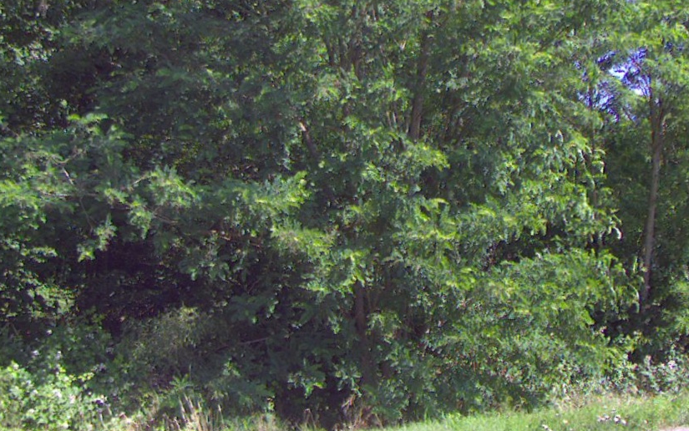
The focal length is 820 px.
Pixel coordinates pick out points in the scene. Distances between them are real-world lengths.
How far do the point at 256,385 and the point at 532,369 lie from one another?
11.0 ft

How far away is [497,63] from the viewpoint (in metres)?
9.28

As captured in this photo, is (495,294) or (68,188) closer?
(495,294)

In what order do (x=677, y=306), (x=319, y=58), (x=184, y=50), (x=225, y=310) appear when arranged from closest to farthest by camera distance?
(x=184, y=50), (x=225, y=310), (x=319, y=58), (x=677, y=306)

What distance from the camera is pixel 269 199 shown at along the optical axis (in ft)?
28.1

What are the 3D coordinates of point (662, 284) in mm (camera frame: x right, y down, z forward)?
(5017, 1082, 14378)

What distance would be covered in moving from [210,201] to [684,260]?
8.93 meters

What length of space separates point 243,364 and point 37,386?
2.83 metres

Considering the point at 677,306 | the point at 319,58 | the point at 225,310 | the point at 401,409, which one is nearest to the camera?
the point at 401,409

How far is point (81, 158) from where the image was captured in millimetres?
9873

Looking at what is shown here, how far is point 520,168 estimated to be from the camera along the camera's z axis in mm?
11281

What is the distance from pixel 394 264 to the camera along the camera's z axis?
10841 mm

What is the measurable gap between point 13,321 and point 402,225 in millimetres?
6803

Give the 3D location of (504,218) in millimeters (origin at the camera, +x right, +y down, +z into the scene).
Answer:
(1625, 35, 9047)

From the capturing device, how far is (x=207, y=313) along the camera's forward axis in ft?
35.6

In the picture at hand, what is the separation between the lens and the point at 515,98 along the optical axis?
10.1m

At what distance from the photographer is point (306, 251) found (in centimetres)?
915

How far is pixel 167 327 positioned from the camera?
32.6 ft

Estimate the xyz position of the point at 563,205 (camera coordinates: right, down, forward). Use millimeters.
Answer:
(2676, -102, 10996)

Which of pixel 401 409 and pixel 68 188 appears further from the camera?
pixel 401 409

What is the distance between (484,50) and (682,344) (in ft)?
24.6

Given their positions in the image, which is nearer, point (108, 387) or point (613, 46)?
point (108, 387)

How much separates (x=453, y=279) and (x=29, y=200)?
4528 millimetres
